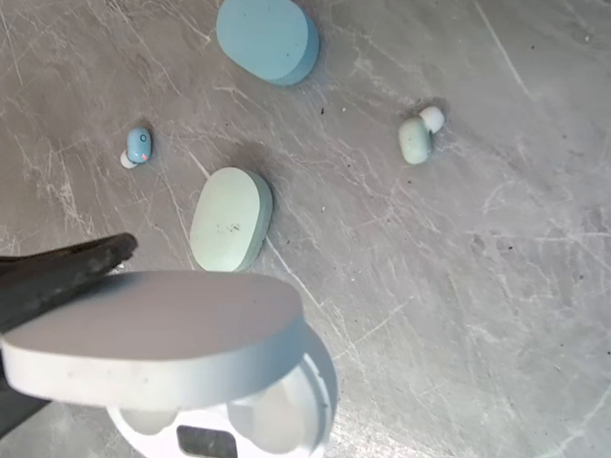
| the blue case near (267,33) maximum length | 2.5 inches |
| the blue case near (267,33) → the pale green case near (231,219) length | 3.8 inches |
